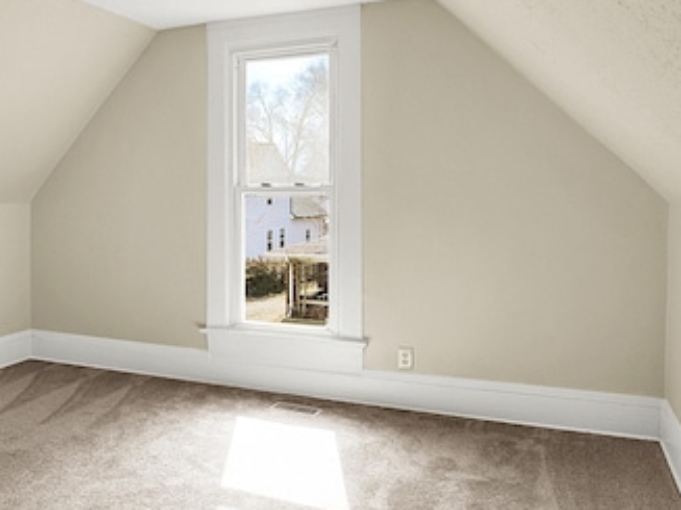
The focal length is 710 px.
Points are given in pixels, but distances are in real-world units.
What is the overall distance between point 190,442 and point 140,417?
1.63ft

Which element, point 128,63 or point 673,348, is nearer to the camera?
point 673,348

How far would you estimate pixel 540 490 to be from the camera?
3.20 m

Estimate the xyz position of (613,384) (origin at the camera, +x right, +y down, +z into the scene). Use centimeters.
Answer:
(138, 66, 395)

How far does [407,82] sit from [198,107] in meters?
1.35

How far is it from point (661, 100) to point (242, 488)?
2181mm

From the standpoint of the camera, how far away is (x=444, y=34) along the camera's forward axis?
403 centimetres

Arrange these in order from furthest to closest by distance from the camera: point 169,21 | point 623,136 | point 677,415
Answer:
point 169,21 > point 677,415 > point 623,136

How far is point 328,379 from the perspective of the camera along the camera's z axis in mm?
4370

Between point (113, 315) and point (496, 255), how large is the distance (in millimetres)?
2583

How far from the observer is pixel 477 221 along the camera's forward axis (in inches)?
160

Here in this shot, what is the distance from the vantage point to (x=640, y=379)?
3.93 m

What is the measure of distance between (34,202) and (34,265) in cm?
46

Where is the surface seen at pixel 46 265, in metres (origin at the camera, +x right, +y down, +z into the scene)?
(-2.15, 0.08, 4.99)

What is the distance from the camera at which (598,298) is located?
3.93 meters

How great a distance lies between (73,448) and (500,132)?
2.77 m

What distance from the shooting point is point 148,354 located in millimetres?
4762

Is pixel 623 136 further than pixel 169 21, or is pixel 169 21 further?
pixel 169 21

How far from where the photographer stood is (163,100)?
15.1 feet

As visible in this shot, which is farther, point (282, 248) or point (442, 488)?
point (282, 248)

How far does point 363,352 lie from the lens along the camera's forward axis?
4.30 metres

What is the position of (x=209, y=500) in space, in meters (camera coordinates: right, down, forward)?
(-0.55, 1.01, 2.94)

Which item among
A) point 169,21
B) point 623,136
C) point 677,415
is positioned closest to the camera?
point 623,136
